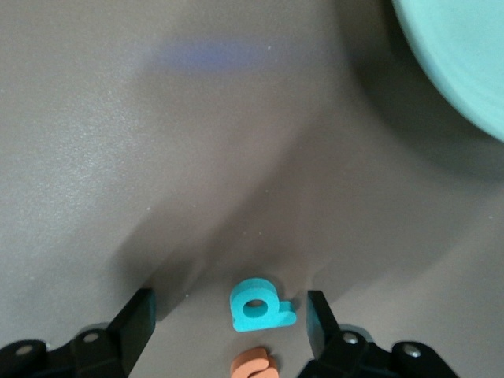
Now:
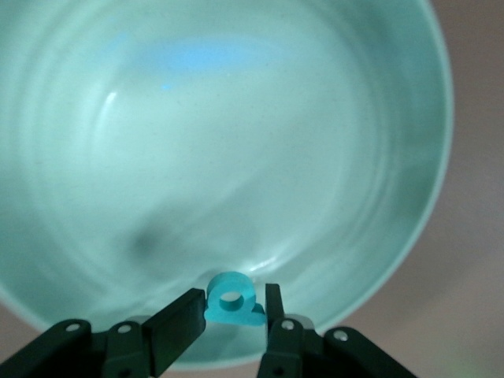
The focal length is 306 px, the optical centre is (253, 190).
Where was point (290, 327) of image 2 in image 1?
on the gripper
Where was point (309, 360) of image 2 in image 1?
on the gripper
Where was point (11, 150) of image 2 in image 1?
out of view
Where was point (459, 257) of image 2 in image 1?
out of view
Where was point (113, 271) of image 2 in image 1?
[467, 55]
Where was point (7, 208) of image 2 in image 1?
out of view
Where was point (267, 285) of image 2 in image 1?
on the gripper
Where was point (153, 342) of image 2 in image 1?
on the gripper
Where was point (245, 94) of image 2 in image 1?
out of view
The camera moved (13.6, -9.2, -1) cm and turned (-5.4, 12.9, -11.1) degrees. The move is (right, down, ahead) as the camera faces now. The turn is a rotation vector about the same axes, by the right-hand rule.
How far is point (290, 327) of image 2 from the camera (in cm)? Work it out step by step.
In image 1: it moves with the camera, so can't triangulate
Depth ≈ 11.5 cm
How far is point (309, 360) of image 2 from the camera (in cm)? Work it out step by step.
In image 1: it moves with the camera, so can't triangulate
Depth ≈ 10.5 cm
